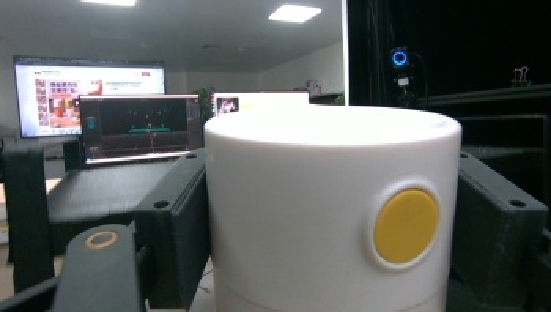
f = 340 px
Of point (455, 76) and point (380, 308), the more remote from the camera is point (455, 76).
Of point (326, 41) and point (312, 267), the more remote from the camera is point (326, 41).
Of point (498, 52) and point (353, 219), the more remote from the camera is point (498, 52).
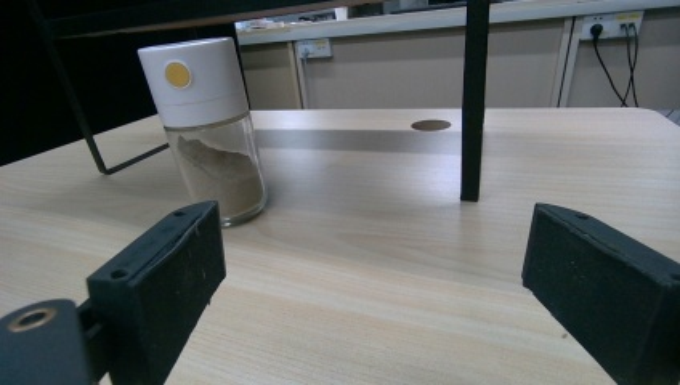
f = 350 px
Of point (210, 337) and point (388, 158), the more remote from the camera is point (388, 158).
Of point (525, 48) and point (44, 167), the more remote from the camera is point (525, 48).
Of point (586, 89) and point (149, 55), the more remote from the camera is point (586, 89).
